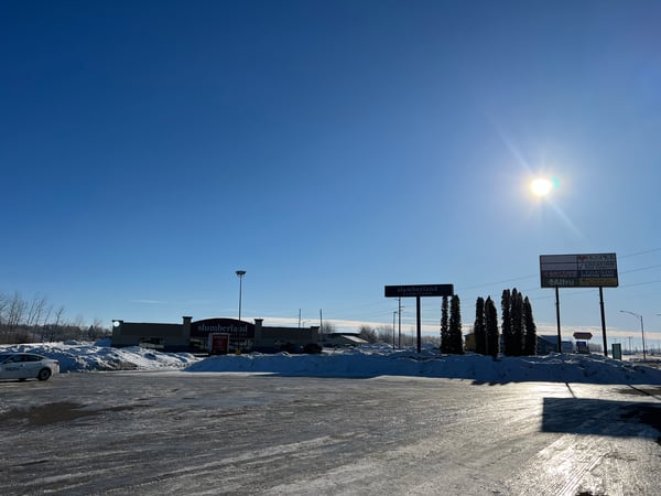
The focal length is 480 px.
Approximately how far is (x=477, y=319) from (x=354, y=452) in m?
50.1

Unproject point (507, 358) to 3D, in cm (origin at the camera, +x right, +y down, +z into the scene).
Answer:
(1276, 799, 3444)

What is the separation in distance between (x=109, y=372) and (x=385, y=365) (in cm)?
1983

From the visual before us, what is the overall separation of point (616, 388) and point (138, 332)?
5786 cm

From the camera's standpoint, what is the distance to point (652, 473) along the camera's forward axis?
24.6 feet

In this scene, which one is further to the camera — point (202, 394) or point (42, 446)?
point (202, 394)

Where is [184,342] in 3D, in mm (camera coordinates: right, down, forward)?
(-20215, 13044, 66062)

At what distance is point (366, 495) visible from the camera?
6117 millimetres

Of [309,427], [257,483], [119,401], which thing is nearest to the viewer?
[257,483]

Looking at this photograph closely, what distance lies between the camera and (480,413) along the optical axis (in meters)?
14.0

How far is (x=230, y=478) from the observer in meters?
6.81

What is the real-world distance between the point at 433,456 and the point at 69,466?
593 centimetres

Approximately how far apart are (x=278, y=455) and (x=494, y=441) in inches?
183

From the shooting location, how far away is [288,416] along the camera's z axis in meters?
12.9

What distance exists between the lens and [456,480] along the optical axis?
6.95 metres

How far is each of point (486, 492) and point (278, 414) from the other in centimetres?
768

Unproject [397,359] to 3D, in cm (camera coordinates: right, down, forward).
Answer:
(517, 867, 3697)

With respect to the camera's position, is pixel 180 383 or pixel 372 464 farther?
pixel 180 383

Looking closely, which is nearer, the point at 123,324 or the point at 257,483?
the point at 257,483

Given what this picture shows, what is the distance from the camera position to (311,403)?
1567 cm

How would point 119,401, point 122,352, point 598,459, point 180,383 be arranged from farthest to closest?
1. point 122,352
2. point 180,383
3. point 119,401
4. point 598,459

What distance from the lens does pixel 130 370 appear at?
35.1 m

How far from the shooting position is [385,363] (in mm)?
36781
